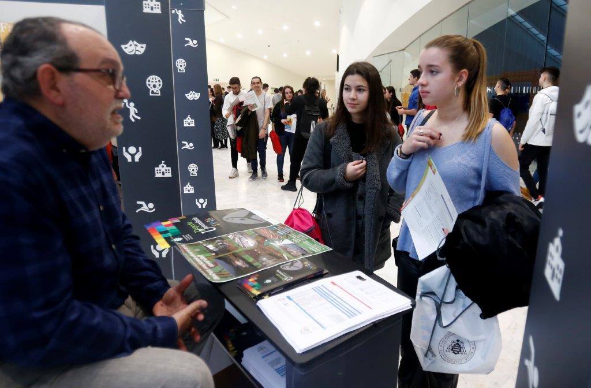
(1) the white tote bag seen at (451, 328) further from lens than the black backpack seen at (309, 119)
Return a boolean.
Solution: False
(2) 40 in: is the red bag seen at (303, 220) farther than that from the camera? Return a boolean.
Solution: True
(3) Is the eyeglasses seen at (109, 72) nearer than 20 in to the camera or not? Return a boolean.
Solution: False
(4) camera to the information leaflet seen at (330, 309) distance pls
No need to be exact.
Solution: It's about 97 cm away.
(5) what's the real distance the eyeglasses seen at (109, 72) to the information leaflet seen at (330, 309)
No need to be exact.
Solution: About 70 cm.
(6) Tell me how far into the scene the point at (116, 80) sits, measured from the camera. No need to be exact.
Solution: Somewhere near 99 cm.
